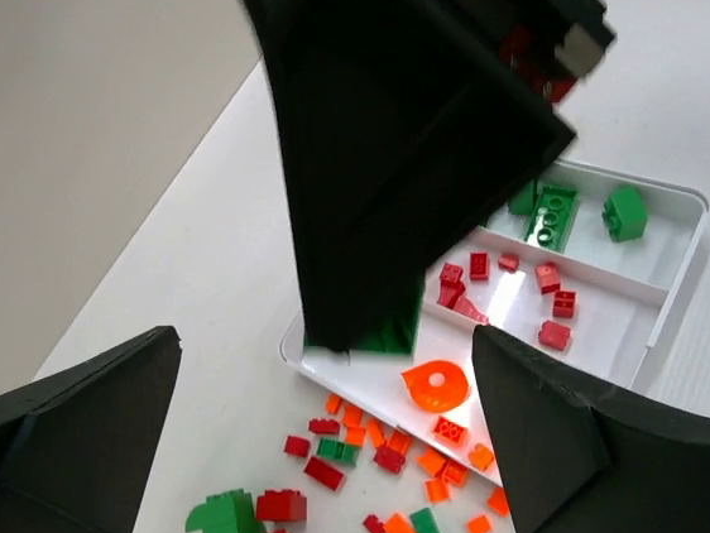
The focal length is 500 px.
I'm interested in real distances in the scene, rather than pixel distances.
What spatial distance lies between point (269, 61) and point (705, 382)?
1.305 ft

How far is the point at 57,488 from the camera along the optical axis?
8.6 centimetres

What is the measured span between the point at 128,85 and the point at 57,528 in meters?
0.585

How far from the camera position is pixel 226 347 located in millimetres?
513

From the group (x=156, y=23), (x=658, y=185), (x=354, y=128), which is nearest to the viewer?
(x=354, y=128)

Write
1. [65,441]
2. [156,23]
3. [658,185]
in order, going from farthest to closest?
[156,23]
[658,185]
[65,441]

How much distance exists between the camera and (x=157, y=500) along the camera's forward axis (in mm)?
458

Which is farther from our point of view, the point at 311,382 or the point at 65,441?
the point at 311,382

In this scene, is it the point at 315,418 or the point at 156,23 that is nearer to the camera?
the point at 315,418

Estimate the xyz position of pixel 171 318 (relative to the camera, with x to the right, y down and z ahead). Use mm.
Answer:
(-210, 60, 557)

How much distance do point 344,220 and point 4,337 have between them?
1.916 feet

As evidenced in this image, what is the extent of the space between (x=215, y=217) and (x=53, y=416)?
1.778 feet

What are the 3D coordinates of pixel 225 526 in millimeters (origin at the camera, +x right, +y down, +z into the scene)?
(-102, 204, 377)

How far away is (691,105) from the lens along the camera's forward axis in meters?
0.464

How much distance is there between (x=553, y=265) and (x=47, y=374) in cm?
57.8

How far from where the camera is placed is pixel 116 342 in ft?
1.858

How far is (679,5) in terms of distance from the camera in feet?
1.709

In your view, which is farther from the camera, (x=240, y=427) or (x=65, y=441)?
(x=240, y=427)

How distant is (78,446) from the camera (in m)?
0.093

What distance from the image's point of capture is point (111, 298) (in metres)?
0.601

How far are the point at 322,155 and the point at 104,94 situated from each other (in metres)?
0.542

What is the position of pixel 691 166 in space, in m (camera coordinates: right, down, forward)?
(0.293, -0.087, 0.437)

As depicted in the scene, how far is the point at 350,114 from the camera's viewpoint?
0.108m
